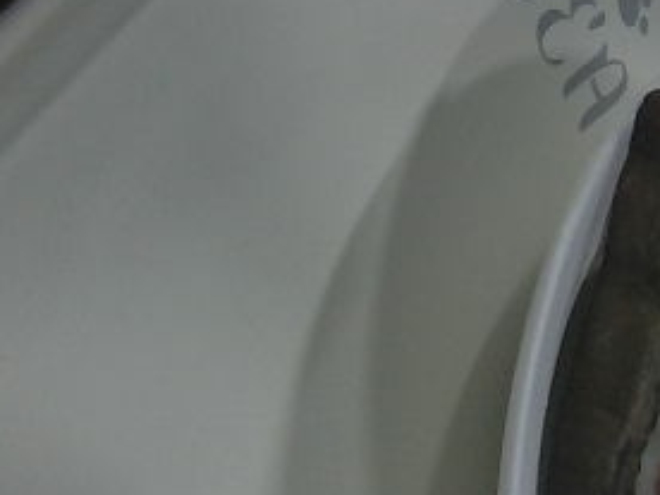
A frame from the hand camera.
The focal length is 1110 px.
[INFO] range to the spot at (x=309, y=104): 209 millimetres.
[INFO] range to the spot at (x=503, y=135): 254 millimetres.
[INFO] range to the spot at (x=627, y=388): 242 millimetres.
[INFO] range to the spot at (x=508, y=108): 255 millimetres.
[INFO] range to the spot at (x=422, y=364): 234 millimetres.
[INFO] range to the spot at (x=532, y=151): 263 millimetres.
